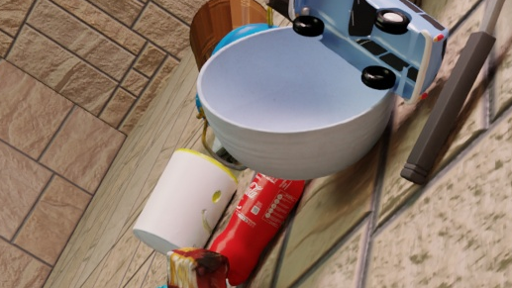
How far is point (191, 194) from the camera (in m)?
0.982
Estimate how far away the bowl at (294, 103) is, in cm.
68.5
